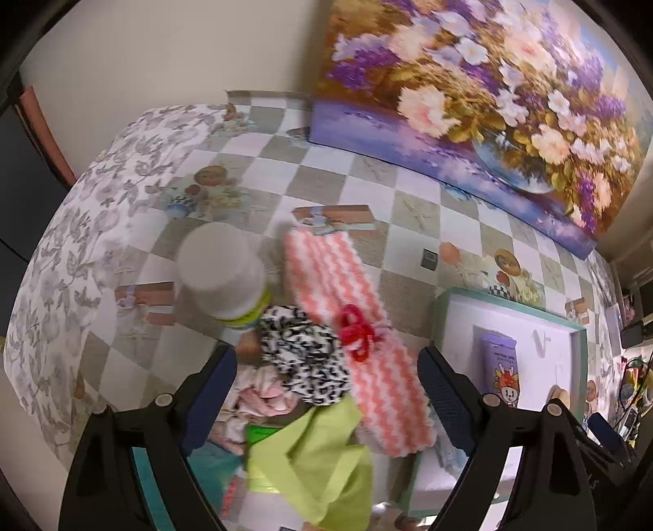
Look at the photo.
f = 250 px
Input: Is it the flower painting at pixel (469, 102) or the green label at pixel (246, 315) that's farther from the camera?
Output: the flower painting
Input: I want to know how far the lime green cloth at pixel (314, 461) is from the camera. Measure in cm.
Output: roughly 16.0cm
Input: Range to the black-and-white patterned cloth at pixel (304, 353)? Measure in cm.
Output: roughly 17.8cm
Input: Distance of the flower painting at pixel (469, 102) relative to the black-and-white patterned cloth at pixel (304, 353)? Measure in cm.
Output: roughly 35.7cm
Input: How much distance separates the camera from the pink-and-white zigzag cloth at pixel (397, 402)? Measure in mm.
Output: roughly 201mm
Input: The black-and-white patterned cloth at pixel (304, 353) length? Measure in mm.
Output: roughly 88mm
